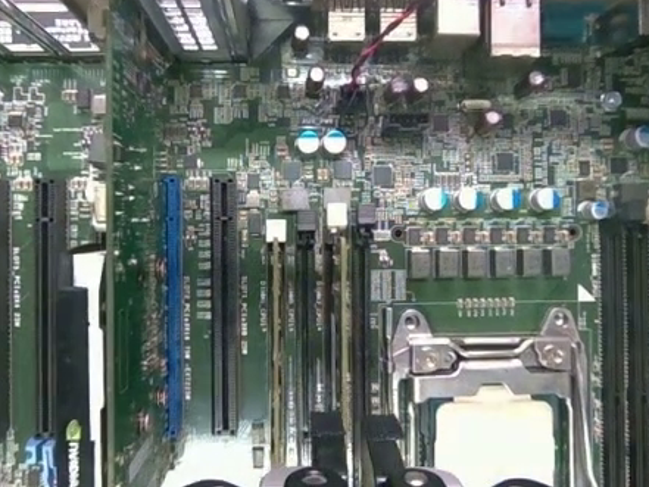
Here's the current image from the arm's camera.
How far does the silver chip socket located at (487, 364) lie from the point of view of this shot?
8.4 inches.

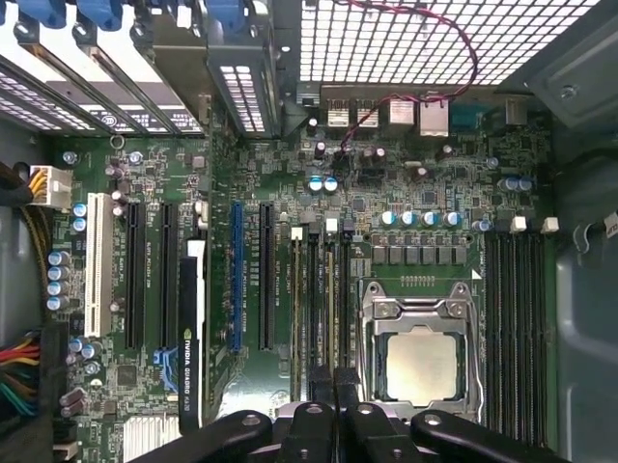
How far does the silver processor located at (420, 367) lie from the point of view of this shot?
9.2 inches.

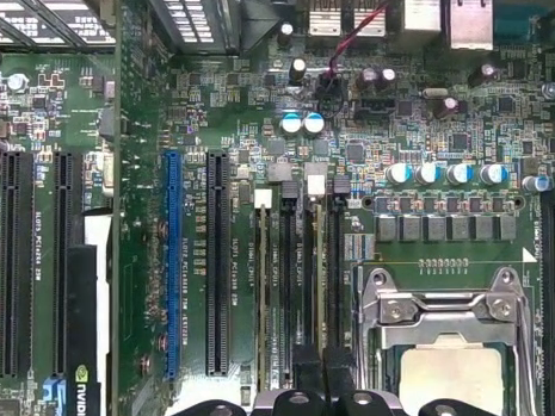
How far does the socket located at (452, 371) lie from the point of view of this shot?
7.7 inches.

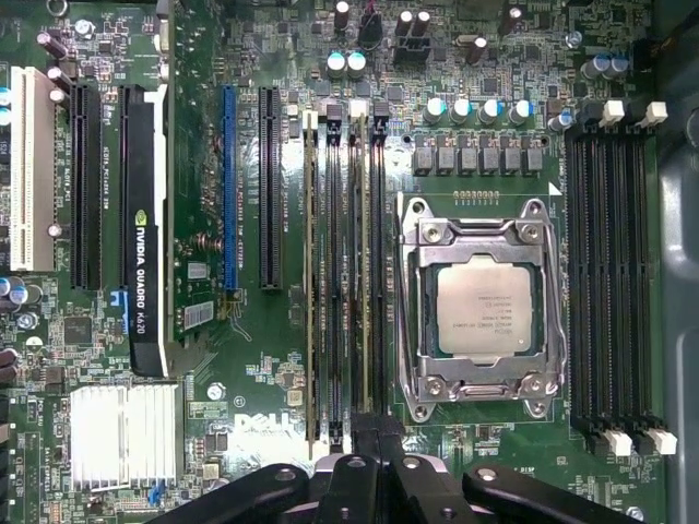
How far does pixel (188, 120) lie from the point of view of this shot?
5.5 inches.

